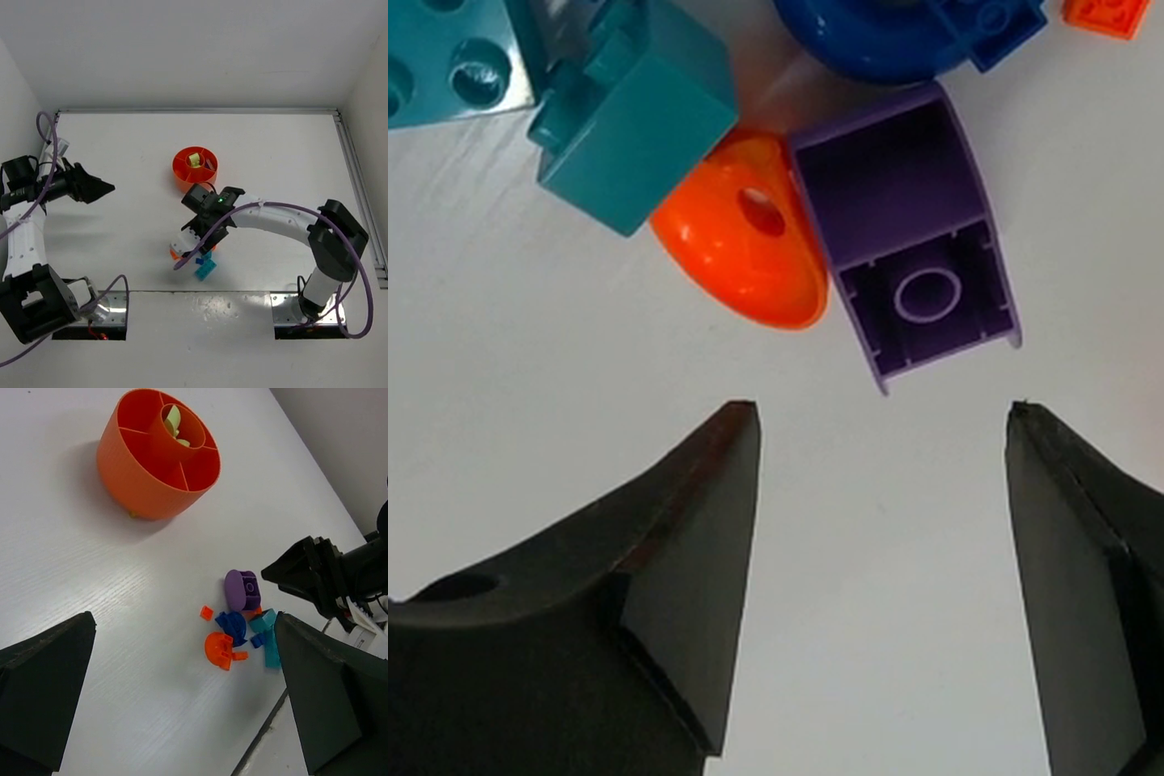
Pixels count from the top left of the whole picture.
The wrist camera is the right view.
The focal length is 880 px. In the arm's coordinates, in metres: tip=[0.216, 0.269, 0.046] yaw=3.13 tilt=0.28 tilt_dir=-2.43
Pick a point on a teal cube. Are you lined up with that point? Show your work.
Teal cube: pixel (639, 114)
Spot straight below the gripper: (852, 331)
Gap right in the image ≈ -0.033 m
Gap up in the image ≈ 0.045 m
Image right, in the arm's axes = (cos(yaw), sin(yaw)) = (cos(3.13), sin(3.13)) = (-1.000, 0.012)
Image up, in the arm's axes = (-sin(yaw), cos(yaw)) = (-0.012, -1.000)
Move = gap right × image right + gap up × image up = -0.033 × (-1.000, 0.012) + 0.045 × (-0.012, -1.000) = (0.032, -0.045) m
Goal = tip + move = (0.216, 0.269) + (0.032, -0.045) = (0.248, 0.224) m
Length of the move = √(0.032² + (-0.045)²) = 0.055 m
Lined up (within 0.02 m)? 0.055 ≥ 0.02, so no
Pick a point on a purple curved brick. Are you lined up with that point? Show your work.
Purple curved brick: pixel (925, 243)
Spot straight below the gripper: (852, 331)
Gap right in the image ≈ 0.016 m
Gap up in the image ≈ 0.014 m
Image right, in the arm's axes = (cos(yaw), sin(yaw)) = (cos(3.13), sin(3.13)) = (-1.000, 0.012)
Image up, in the arm's axes = (-sin(yaw), cos(yaw)) = (-0.012, -1.000)
Move = gap right × image right + gap up × image up = 0.016 × (-1.000, 0.012) + 0.014 × (-0.012, -1.000) = (-0.016, -0.014) m
Goal = tip + move = (0.216, 0.269) + (-0.016, -0.014) = (0.200, 0.255) m
Length of the move = √((-0.016)² + (-0.014)²) = 0.021 m
Lined up (within 0.02 m)? 0.021 ≥ 0.02, so no
